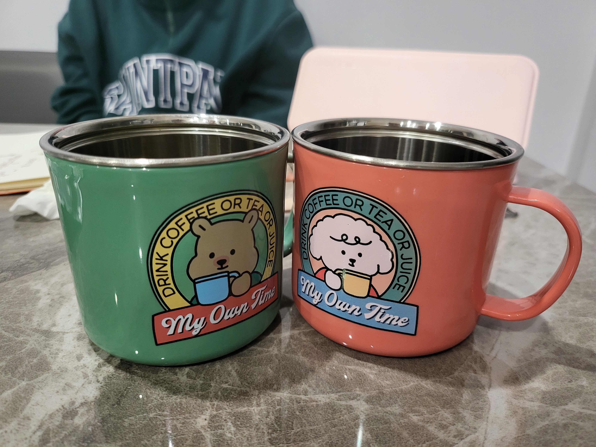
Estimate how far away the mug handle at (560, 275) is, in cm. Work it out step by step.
Edges: (540, 189), (518, 320)
Real size ≈ 5.0 cm
Size in the image = sqrt((540 - 518)^2 + (320 - 189)^2) = 133 px
Focal length ≈ 410 px
Distance = focal length * real size / size in the image = 410 * 5.0 / 133 = 15.4 cm
